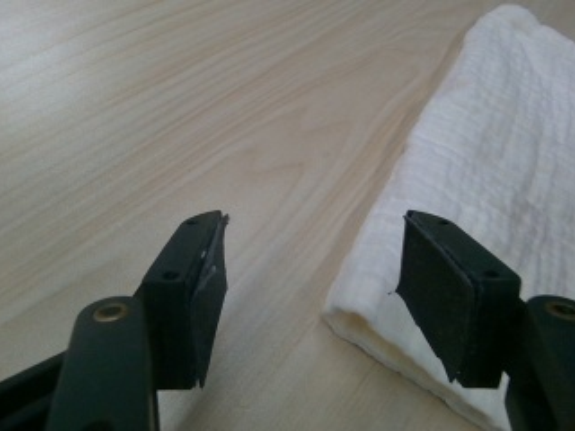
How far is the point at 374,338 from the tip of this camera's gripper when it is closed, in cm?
4.5

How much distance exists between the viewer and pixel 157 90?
0.187 meters

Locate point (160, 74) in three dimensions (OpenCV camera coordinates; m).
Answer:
(-0.064, -0.071, 0.193)

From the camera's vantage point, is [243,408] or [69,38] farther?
[69,38]

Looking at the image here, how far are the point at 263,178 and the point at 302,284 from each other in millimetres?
51

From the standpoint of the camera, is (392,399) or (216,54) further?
(216,54)

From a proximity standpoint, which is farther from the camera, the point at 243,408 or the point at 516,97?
the point at 516,97

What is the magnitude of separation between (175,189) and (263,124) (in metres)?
0.056

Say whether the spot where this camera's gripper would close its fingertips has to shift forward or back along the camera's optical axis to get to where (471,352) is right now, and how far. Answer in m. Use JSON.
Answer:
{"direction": "back", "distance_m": 0.040}

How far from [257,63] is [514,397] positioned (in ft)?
0.632

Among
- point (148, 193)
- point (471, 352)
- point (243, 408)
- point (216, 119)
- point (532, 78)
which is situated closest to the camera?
point (471, 352)

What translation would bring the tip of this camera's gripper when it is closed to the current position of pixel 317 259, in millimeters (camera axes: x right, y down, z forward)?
(5, 10, 43)

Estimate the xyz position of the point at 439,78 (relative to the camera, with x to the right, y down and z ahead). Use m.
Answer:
(0.093, -0.084, 0.241)

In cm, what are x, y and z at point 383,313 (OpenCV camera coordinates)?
(3.2, 3.2, 13.0)

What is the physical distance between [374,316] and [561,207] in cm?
13.0

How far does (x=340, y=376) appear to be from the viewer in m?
0.135

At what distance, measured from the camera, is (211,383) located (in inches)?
4.93

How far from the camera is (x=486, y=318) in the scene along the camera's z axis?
0.234ft

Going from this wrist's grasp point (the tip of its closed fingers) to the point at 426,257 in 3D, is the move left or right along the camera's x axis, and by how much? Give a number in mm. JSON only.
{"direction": "right", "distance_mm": 24}

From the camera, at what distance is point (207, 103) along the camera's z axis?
190 mm

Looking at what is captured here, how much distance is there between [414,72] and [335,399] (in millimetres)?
193

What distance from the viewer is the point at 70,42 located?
19.3 cm

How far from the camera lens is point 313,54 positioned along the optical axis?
0.228m

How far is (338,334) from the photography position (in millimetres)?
142

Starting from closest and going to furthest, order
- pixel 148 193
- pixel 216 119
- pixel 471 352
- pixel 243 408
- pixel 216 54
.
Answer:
pixel 471 352
pixel 243 408
pixel 148 193
pixel 216 119
pixel 216 54

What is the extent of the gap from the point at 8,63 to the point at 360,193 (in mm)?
174

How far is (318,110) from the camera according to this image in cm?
20.3
